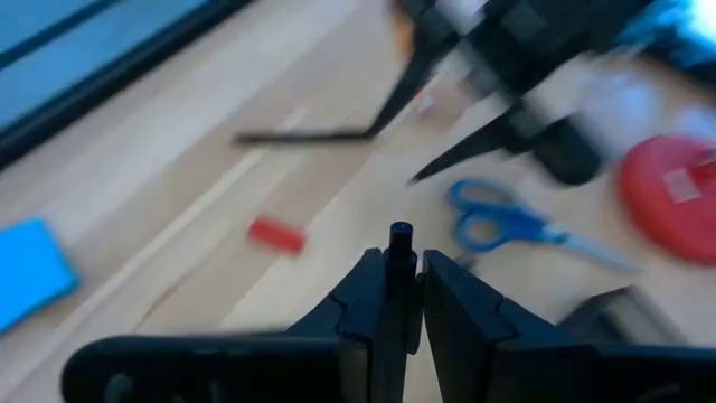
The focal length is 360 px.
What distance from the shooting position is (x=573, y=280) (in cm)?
34.3

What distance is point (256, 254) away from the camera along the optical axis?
313 mm

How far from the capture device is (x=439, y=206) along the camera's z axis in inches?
14.04

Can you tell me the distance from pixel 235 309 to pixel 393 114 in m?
0.197

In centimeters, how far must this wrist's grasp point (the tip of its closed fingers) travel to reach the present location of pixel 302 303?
21.0

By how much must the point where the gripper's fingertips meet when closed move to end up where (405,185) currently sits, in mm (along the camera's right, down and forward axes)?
(34, -39, 252)

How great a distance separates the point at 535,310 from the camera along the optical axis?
1.068 ft

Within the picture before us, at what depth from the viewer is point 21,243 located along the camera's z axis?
284 millimetres

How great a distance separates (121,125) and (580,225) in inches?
18.38

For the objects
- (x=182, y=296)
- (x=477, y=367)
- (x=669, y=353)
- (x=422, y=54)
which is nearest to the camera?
(x=669, y=353)

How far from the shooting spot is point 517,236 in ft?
1.132

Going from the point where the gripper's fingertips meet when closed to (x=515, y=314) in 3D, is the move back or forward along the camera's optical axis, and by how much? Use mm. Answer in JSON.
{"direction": "back", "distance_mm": 42}

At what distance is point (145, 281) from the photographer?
0.958ft

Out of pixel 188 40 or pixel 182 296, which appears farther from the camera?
pixel 188 40

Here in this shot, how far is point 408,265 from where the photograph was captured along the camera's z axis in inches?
3.72

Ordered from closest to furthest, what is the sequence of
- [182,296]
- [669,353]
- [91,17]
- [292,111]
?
[669,353], [182,296], [292,111], [91,17]

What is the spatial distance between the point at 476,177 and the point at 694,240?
0.217 metres

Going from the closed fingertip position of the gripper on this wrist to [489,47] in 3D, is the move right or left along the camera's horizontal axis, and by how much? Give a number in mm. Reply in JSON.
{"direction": "right", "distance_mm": 71}

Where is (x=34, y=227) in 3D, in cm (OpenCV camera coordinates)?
(-26.6, 1.8, 29.2)

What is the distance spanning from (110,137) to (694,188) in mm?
588

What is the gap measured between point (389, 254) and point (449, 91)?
36.9cm

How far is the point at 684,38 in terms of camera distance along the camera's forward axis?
0.474 meters

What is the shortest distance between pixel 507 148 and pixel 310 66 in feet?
0.855

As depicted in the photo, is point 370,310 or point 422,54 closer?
point 370,310

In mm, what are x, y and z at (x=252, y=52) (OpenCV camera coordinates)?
(-123, -173, 407)

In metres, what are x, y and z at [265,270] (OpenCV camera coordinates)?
(-0.081, 0.055, 0.309)

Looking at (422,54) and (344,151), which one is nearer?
(422,54)
